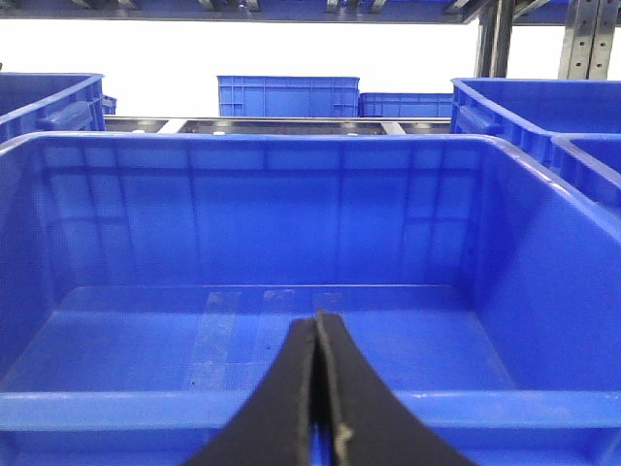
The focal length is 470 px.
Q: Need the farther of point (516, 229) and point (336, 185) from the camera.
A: point (336, 185)
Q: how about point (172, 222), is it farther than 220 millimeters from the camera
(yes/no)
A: yes
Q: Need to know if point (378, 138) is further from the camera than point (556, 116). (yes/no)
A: no
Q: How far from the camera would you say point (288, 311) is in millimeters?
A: 445
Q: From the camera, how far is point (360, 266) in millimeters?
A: 469
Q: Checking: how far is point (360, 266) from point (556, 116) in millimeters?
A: 430
